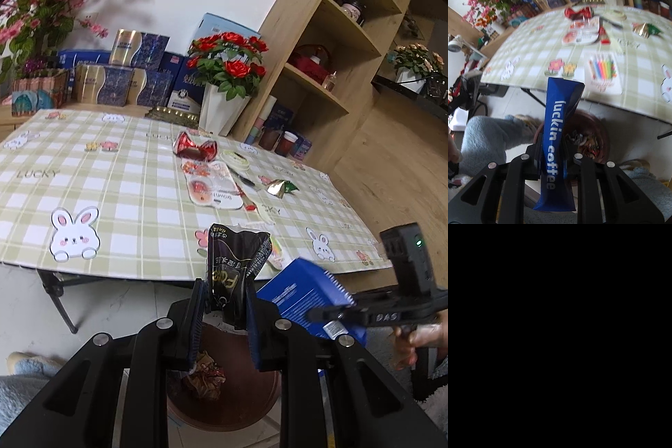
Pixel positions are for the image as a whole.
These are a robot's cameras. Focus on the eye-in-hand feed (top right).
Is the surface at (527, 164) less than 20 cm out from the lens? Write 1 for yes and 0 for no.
1
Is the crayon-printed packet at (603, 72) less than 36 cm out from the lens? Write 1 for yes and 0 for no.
1
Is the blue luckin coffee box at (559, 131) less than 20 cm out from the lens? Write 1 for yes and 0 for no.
1
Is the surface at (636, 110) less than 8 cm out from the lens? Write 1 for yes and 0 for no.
0
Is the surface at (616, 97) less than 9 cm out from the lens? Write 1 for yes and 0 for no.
0
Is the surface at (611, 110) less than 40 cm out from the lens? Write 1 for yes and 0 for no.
0
